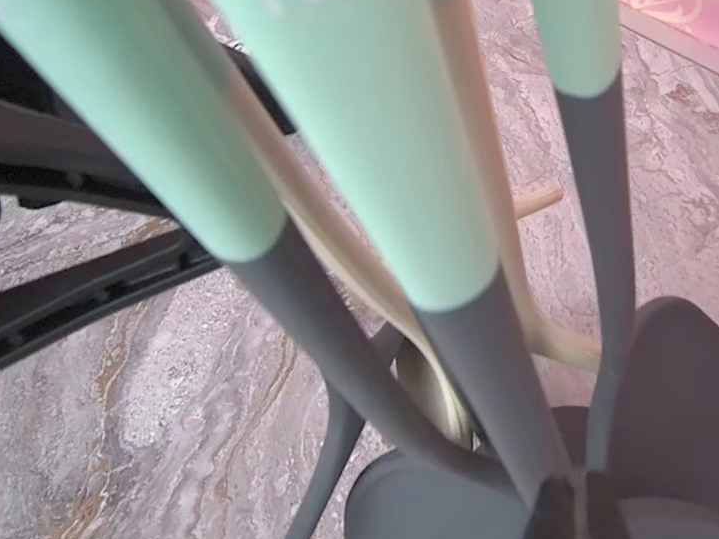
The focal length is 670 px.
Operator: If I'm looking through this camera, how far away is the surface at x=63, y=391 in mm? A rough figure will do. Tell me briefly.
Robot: Along the camera's viewing axis, the surface at x=63, y=391 is 507 millimeters out.
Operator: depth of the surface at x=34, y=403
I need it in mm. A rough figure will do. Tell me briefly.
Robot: The surface at x=34, y=403 lies at roughly 510 millimeters from the camera.
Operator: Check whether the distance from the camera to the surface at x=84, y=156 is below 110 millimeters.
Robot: No.
